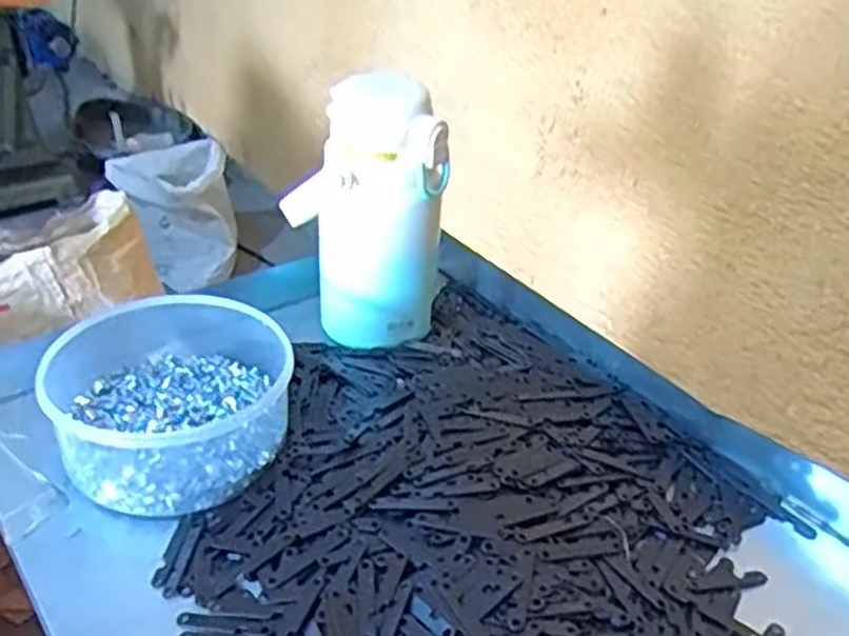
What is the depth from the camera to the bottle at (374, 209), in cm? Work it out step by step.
Opposite edges: (380, 70), (348, 348)
Real size across the view ≈ 20.7 cm
Apparent size = sqrt((380 - 348)^2 + (348 - 70)^2) = 280 px
Focal length ≈ 840 px
Distance from the camera = focal length * real size / apparent size = 840 * 20.7 / 280 = 62.1 cm
